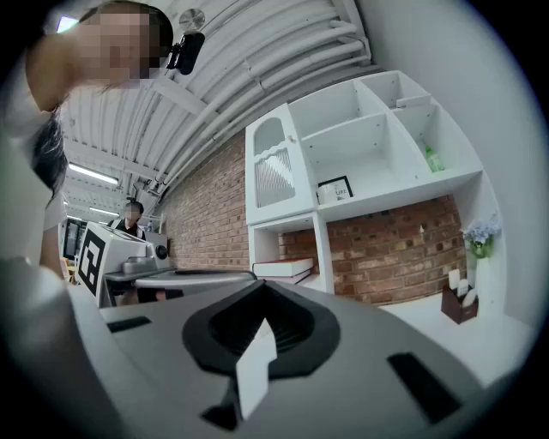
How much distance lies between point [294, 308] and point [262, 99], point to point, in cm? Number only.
175.4
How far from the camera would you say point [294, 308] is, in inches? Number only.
2.9
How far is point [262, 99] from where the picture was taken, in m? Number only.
1.128
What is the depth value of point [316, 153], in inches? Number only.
22.6
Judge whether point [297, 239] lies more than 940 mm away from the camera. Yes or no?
no
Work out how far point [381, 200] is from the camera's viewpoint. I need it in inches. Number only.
13.8
